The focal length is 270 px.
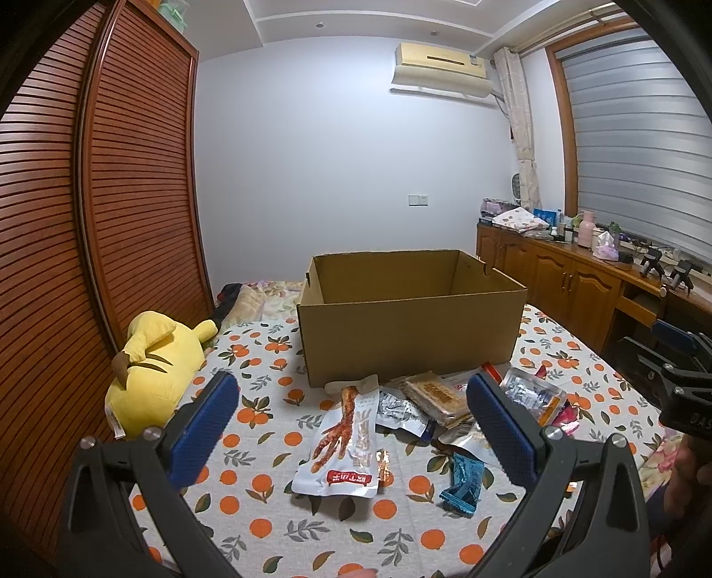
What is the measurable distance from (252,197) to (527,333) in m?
2.14

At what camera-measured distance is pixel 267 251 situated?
2.20 metres

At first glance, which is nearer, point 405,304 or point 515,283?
point 405,304

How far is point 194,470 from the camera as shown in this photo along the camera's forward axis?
0.06 metres

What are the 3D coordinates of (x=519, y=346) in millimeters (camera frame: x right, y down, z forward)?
(288, 90, 409)

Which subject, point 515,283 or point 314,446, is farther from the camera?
point 515,283

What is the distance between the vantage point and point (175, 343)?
0.59 meters

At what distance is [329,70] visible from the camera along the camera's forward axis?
1.69 m

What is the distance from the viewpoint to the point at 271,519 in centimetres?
17.3

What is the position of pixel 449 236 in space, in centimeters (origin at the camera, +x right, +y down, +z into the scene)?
(85.8, -52.5, 232.9)

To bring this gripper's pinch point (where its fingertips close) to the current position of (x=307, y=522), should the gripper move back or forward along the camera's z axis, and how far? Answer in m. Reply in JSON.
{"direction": "forward", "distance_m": 0.043}

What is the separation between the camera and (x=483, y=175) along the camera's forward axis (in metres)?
2.13

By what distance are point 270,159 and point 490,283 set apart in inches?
80.73

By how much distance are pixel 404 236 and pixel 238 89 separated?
1.96 m

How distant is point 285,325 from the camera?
524 mm

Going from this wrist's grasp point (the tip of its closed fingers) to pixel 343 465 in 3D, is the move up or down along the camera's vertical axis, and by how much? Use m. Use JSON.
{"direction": "down", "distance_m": 0.118}

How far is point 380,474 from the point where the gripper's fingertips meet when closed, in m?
0.15

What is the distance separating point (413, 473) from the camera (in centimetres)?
22.2

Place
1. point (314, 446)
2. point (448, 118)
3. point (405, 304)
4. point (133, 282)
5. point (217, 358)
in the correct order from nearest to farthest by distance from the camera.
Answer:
point (314, 446)
point (405, 304)
point (217, 358)
point (133, 282)
point (448, 118)

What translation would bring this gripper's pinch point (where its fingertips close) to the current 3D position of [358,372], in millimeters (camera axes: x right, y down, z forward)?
(5, 67, 217)

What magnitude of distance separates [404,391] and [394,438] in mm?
62

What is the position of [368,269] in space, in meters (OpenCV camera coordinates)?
(0.029, -0.051, 0.538)

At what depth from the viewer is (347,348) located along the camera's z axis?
0.33 meters

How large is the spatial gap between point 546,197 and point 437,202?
977 mm

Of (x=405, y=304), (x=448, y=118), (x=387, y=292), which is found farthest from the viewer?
(x=448, y=118)

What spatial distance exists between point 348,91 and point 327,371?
2.27 metres
